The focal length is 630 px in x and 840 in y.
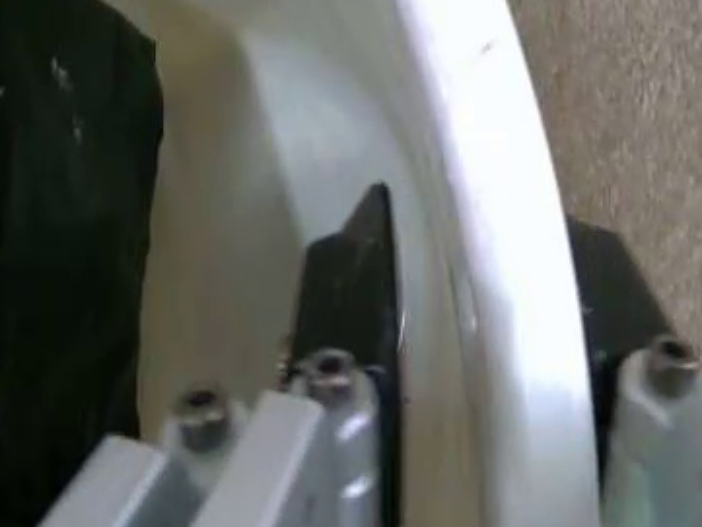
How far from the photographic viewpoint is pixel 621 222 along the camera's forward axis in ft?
1.037

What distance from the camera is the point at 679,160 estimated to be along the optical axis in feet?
1.017

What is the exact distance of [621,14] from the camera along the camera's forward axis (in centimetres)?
31.2

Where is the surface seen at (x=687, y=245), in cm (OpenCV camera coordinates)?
(16.9, -0.7, 31.1)

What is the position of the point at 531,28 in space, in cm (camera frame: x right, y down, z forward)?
(9.4, -9.2, 32.0)

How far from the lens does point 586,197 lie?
0.319 m

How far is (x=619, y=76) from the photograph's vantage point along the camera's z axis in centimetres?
31.3

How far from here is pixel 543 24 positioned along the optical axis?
12.55 inches

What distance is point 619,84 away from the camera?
313 millimetres

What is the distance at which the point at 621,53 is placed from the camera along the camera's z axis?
313 mm

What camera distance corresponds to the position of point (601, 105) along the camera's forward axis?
1.035 feet
